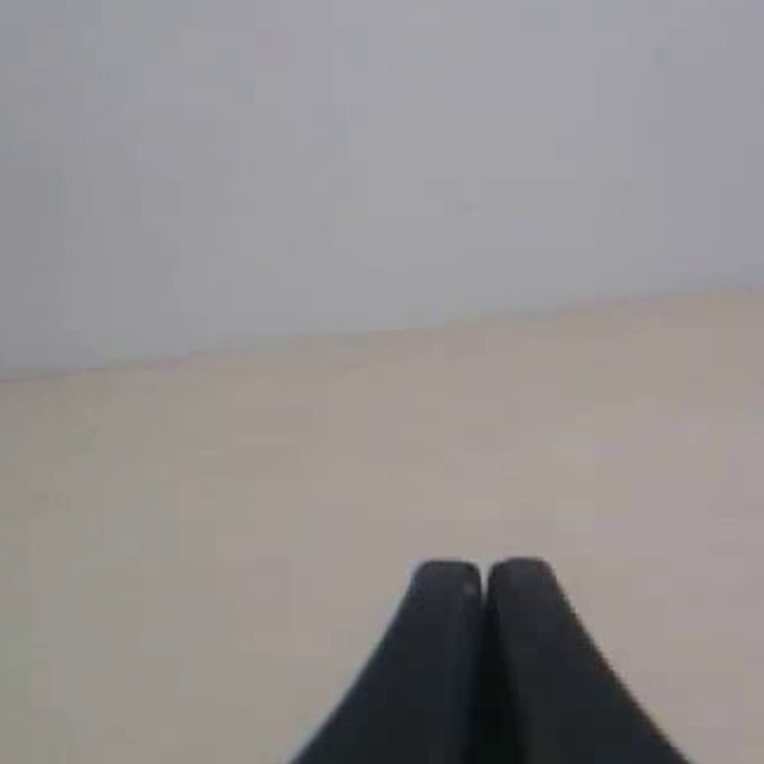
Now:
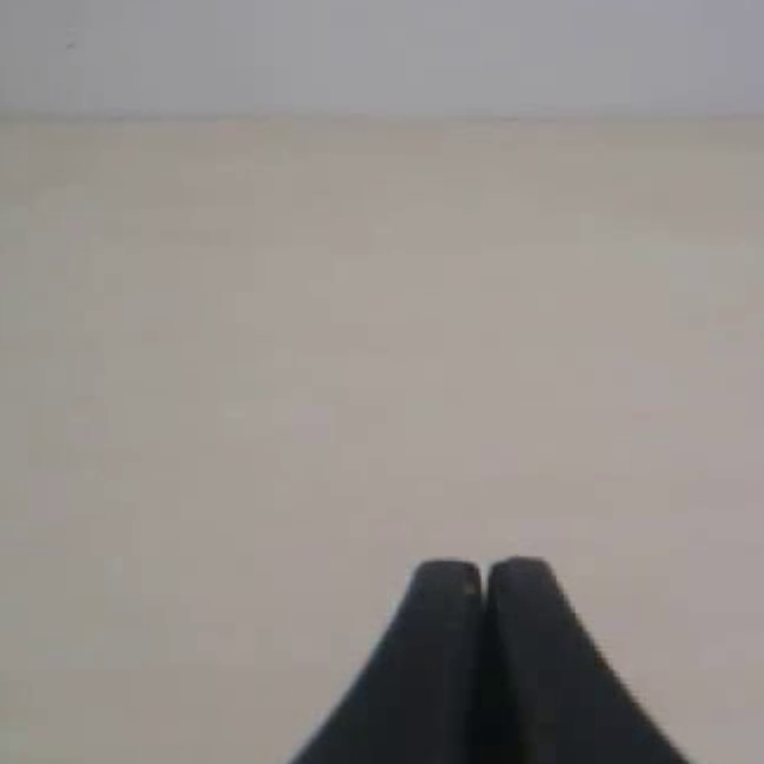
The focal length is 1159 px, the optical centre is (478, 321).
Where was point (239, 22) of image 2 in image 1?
[276, 262]
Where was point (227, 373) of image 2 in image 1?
[290, 609]
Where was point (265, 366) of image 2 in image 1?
[326, 597]
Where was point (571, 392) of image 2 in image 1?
[626, 591]
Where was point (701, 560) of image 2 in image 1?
out of view
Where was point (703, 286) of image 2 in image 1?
[745, 466]
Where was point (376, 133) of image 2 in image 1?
[413, 347]
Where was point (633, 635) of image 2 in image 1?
out of view
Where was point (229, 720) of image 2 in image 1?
out of view
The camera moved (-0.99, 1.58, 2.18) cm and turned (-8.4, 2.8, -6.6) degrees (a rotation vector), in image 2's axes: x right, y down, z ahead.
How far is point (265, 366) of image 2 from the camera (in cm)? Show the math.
In image 1: (326, 597)
Lens distortion: small
Corrected for the turn = (326, 597) rotated by (8.4, -2.8, 6.6) degrees = (251, 402)
Parallax in y = 402 − 366 = 36 px
Pixels from centre = 402 − 321 = 81 px
Depth = (focal length × move down − pixels from centre × move ahead) ÷ parallax = (1159 × 1.58 − 81 × 2.18) ÷ 36 = (1831.22 − 176.58) ÷ 36 = 1654.64 ÷ 36 = 46.0 cm
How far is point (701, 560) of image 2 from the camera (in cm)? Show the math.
In image 1: out of view, so can't triangulate
Depth by eye ≈ 38.7 cm
